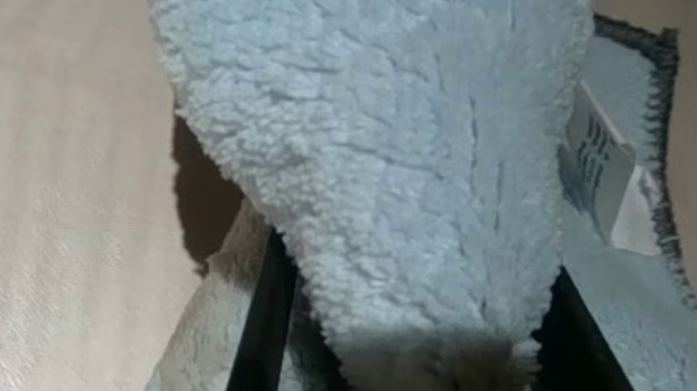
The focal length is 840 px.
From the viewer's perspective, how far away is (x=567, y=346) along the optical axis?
90 millimetres

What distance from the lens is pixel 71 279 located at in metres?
0.136

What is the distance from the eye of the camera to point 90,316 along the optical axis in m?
0.135

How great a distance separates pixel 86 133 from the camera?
14.8cm

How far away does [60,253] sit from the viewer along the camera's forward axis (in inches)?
5.42

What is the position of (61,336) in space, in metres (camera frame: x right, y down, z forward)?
(-0.045, 0.022, 0.132)

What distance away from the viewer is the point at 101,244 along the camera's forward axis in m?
0.140

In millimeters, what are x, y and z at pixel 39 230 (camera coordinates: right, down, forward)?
(-51, 6, 138)

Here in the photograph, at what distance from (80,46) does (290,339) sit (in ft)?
0.292

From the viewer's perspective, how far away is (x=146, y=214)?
0.145 metres

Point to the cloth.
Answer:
(387, 30)

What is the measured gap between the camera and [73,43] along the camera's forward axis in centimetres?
15.5
